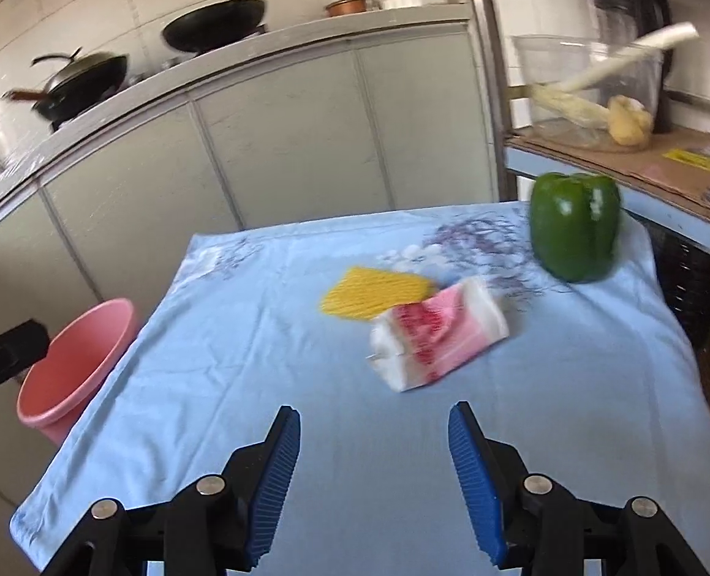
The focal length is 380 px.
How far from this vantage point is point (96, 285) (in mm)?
752

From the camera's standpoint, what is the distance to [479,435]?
9.4cm

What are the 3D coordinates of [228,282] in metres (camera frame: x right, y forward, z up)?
(-0.142, 0.410, 0.008)

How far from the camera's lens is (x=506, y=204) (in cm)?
36.7

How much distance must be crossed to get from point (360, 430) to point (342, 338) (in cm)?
8.8

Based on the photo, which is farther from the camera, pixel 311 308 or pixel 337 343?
pixel 311 308

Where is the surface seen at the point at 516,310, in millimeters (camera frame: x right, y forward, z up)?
(123, 268, -15)

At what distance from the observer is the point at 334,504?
182 millimetres

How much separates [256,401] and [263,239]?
242mm

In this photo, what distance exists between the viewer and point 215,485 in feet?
0.240

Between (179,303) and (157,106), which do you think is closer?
(179,303)

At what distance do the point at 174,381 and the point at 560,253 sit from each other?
1.121ft

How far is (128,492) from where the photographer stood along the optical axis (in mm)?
211

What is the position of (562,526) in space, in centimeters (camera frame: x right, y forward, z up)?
(4.1, 5.5, -4.7)

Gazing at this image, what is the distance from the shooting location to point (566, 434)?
6.95 inches

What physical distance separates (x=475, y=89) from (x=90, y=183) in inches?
40.93

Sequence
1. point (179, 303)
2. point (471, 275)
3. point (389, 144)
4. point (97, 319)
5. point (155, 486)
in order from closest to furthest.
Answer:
point (155, 486), point (471, 275), point (179, 303), point (97, 319), point (389, 144)

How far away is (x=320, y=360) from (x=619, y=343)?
0.723ft

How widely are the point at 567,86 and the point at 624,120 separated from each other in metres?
0.106

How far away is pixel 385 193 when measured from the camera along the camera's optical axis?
1003mm

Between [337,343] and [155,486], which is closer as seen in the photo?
[155,486]

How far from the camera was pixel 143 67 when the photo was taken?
1001 millimetres

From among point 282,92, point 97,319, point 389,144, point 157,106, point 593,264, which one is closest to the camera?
point 593,264
